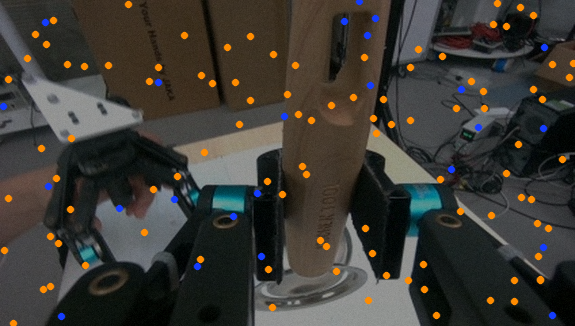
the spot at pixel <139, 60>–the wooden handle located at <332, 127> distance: 1.88 m
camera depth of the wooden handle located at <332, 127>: 0.08 m
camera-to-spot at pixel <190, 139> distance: 1.75 m
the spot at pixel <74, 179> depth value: 0.27 m
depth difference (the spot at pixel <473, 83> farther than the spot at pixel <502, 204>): 0.86 m
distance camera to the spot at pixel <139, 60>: 1.66 m
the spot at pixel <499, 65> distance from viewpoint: 2.29 m
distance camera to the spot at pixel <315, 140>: 0.08 m
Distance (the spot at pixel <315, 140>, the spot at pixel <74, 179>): 0.28 m
